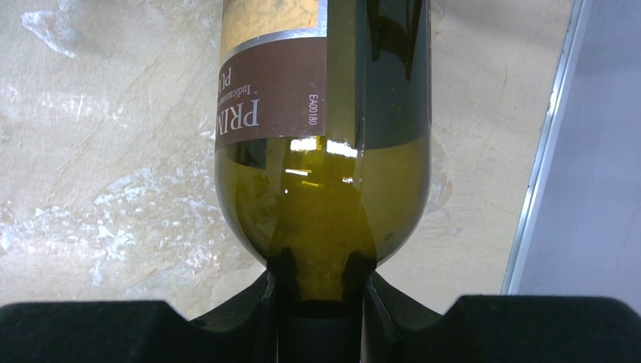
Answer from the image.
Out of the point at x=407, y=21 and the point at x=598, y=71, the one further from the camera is the point at x=598, y=71.
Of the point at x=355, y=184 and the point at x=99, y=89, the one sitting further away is the point at x=99, y=89.
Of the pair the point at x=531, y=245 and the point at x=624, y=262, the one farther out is the point at x=531, y=245.
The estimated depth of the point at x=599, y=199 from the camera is 26 centimeters.
